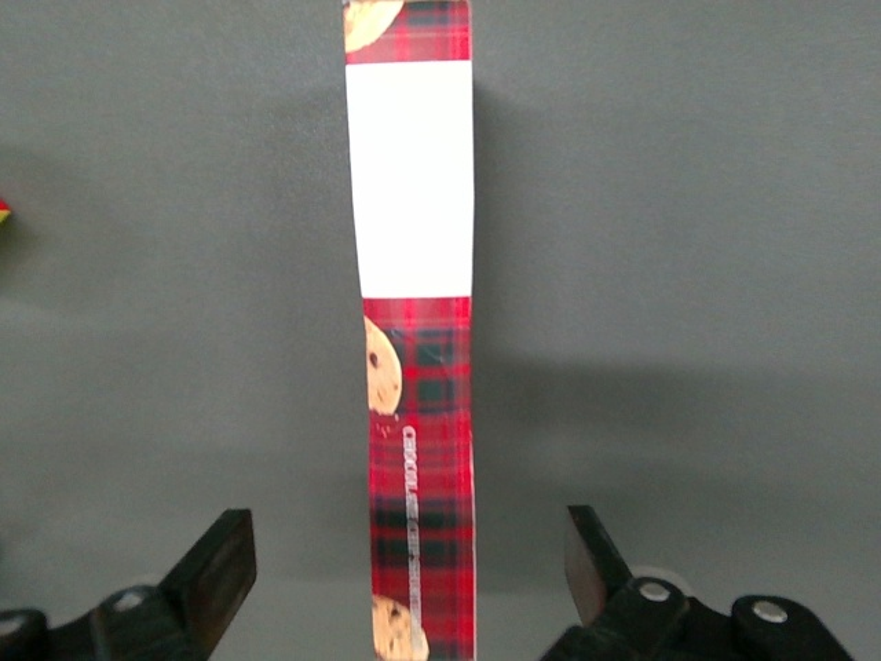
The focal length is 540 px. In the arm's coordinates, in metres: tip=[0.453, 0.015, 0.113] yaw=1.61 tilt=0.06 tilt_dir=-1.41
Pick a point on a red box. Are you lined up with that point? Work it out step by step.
Red box: at (412, 415)
Where the gripper would land: (413, 475)
Error right in the picture ≈ 0.001 m
Error up in the picture ≈ 0.022 m
Picture right, in the arm's axes = (cos(yaw), sin(yaw)) = (cos(1.61), sin(1.61)) = (-0.039, 0.999)
Picture up, in the arm's axes = (-sin(yaw), cos(yaw)) = (-0.999, -0.039)
Move = error right × picture right + error up × picture up = 0.001 × (-0.039, 0.999) + 0.022 × (-0.999, -0.039) = (-0.022, 0.000) m
New position = tip + move = (0.453, 0.015) + (-0.022, 0.000) = (0.431, 0.015) m
Distance to move = √((-0.022)² + 0.000²) = 0.022 m
Lined up (within 0.02 m)? 0.022 ≥ 0.02, so no
